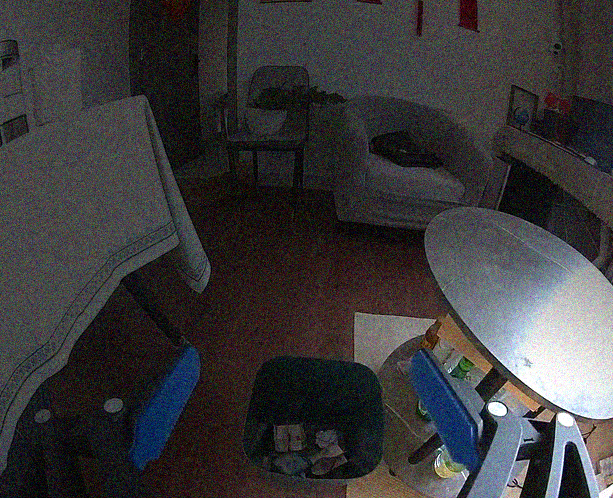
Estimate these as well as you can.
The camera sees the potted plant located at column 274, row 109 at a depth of 49.5 inches.
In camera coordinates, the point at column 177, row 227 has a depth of 20.3 inches.
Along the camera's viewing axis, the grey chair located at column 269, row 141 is 50.7 inches out.
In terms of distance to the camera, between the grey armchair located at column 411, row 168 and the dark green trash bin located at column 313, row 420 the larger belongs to the grey armchair.
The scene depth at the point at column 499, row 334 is 9.4 inches.
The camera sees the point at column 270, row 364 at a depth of 18.7 inches.
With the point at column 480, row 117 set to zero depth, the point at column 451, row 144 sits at -7.6 inches.
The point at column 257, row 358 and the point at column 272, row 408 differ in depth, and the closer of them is the point at column 272, row 408.
